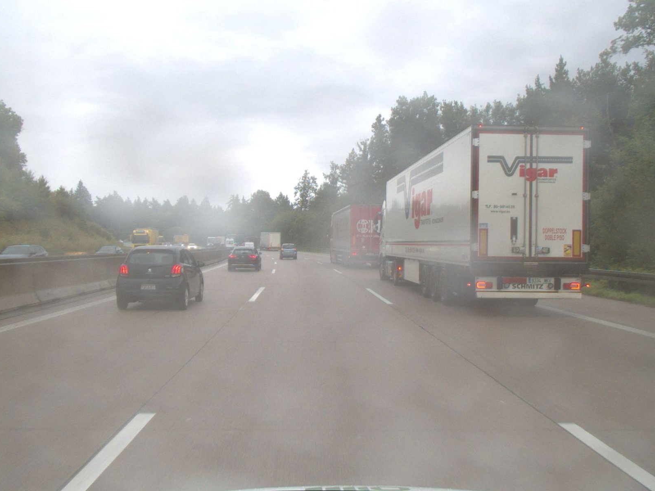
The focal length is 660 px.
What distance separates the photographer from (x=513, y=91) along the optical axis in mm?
13367

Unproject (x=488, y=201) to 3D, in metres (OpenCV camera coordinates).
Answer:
(3.27, -0.84, 13.40)

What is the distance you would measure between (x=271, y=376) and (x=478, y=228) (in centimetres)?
717

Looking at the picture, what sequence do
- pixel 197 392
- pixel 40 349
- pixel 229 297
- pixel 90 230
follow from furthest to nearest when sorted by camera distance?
pixel 229 297
pixel 90 230
pixel 40 349
pixel 197 392

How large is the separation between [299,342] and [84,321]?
199 inches

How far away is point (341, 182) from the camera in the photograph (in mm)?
41195

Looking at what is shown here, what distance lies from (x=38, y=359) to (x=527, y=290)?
9333mm

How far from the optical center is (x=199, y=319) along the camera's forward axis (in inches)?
536

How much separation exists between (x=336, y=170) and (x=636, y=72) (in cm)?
2867

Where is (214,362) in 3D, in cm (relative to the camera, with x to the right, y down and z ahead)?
(-147, 146, 864)

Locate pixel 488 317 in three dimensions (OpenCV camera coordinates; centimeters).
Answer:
(328, 140, 1349)

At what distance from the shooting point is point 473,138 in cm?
1357

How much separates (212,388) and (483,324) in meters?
7.69

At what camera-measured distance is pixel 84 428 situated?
5540 mm

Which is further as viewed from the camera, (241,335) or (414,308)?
(414,308)

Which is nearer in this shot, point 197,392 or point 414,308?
point 197,392

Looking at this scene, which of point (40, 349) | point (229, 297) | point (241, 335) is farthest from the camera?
point (229, 297)

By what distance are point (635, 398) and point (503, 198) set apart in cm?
718

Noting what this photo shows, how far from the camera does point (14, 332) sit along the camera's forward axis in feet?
37.4

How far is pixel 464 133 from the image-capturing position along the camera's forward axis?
13546mm

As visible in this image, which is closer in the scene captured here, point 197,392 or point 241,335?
point 197,392

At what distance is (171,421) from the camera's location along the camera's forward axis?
18.8ft

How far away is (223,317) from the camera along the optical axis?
14.0 meters
